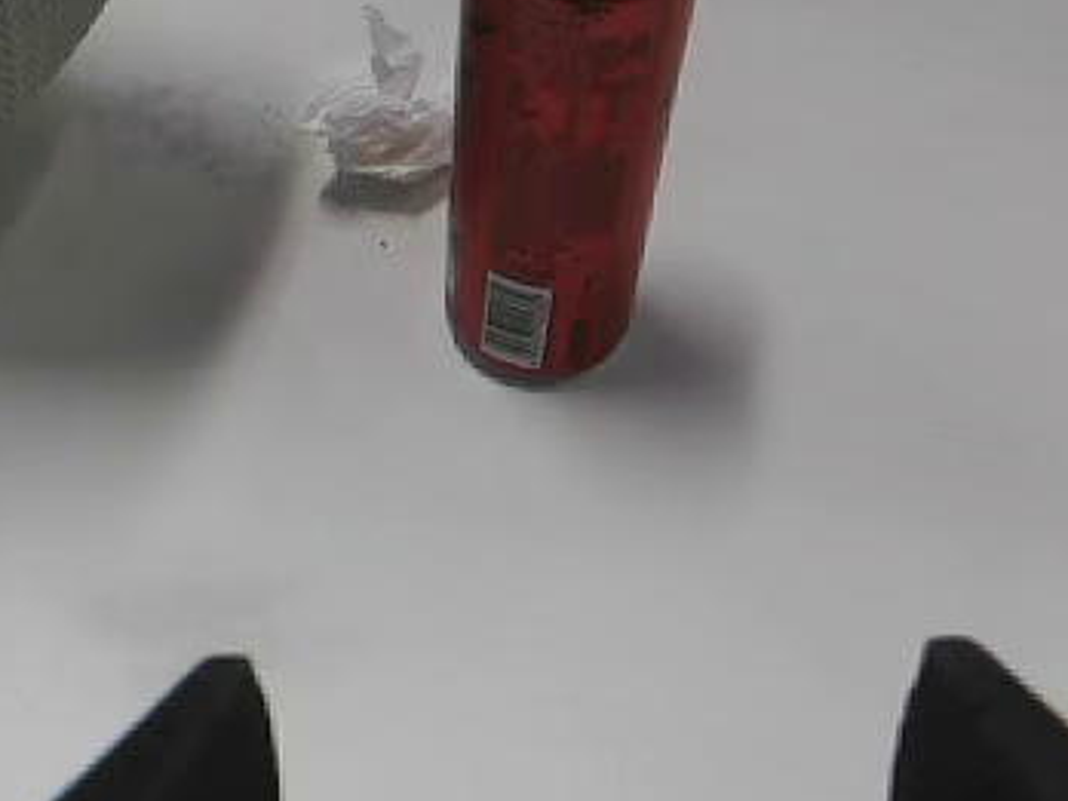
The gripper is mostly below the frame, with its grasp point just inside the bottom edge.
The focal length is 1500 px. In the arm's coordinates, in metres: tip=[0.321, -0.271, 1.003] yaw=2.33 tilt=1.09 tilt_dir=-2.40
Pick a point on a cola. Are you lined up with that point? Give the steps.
Cola: pixel (569, 102)
Going straight down, the gripper lands: below the picture
Error right in the picture ≈ 0.002 m
Error up in the picture ≈ 0.234 m
Picture right, in the arm's axes = (cos(yaw), sin(yaw)) = (cos(2.33), sin(2.33)) = (-0.688, 0.725)
Picture up, in the arm's axes = (-sin(yaw), cos(yaw)) = (-0.725, -0.688)
Move = error right * picture right + error up * picture up = 0.002 * (-0.688, 0.725) + 0.234 * (-0.725, -0.688) = (-0.171, -0.160) m
Target = tip + move = (0.321, -0.271) + (-0.171, -0.160) = (0.150, -0.431) m
Distance to move = sqrt((-0.171)^2 + (-0.160)^2) = 0.234 m
Lined up (within 0.02 m)? 0.234 >= 0.02, so no
